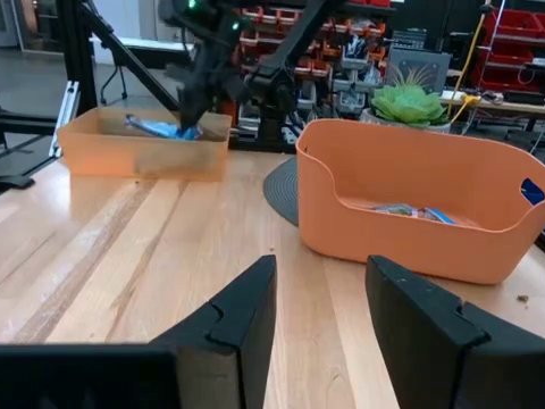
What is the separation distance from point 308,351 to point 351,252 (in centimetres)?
13.4

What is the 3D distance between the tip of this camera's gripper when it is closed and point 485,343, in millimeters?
55

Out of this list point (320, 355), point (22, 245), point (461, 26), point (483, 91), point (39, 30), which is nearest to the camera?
point (320, 355)

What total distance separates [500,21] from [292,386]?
4.30m

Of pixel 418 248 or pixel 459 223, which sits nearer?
pixel 418 248

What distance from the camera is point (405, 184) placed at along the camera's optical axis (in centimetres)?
51.3

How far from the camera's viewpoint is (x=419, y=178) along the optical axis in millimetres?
506

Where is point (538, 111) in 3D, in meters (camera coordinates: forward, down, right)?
(2.260, -0.592, 1.702)

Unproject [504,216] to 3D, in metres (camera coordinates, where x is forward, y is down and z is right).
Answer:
(0.456, 0.015, 0.298)

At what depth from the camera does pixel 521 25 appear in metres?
3.43

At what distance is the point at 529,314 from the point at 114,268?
415 mm

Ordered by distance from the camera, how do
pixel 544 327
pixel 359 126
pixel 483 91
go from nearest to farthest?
pixel 544 327 < pixel 359 126 < pixel 483 91

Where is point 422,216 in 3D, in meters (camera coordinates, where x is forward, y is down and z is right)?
(0.457, 0.015, 0.191)

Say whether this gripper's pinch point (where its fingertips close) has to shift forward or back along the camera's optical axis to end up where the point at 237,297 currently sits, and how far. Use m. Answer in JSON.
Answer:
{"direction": "back", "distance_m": 0.033}

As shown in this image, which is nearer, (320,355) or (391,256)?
(320,355)

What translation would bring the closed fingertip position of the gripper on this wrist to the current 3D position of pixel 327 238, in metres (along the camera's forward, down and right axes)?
(0.284, 0.017, 0.044)

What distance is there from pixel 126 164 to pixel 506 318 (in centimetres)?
52.7

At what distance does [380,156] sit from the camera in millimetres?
501

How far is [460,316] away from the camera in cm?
6.6

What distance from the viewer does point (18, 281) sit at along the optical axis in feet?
1.13

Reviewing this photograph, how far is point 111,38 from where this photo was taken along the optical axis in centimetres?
66.9

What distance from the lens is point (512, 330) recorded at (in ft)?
0.20

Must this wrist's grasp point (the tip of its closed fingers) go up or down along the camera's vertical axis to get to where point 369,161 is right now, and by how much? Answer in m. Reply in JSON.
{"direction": "up", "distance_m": 0.079}

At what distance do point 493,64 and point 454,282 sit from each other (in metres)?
3.87

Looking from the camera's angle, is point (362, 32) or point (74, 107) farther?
point (362, 32)

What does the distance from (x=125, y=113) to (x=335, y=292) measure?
1.734 ft

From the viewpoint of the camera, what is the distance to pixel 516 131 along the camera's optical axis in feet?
11.83
